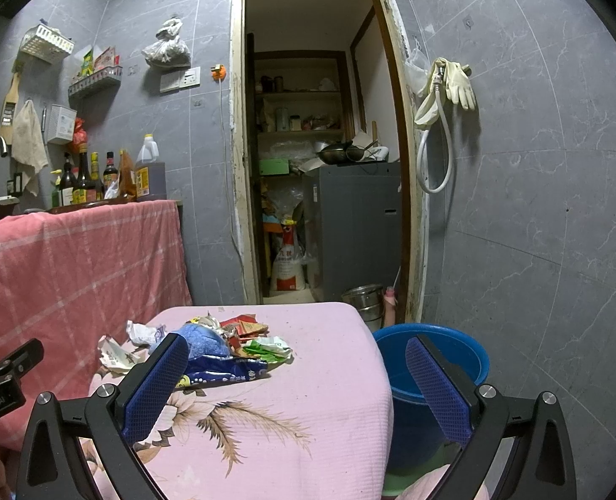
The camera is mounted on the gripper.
Question: What's the camera's distance to the spot at <427, 332> in metres?
Answer: 0.548 meters

Question: For the spot at <391, 181> and the spot at <227, 211>, whose distance to the camera is larger?
Answer: the spot at <391, 181>

Question: Please report the distance between the lens and the spot at <419, 137>. (in metres)
Answer: 0.913 meters

Question: What is the depth value of the spot at <99, 219> in metres?
Answer: 0.382 meters

Question: Tell me how far into the scene the spot at <224, 155> sits, measured from the camera. (in metres)
Answer: 0.873 meters

Question: Find the depth of the spot at <328, 129>. (in metres)
Answer: 2.102 meters

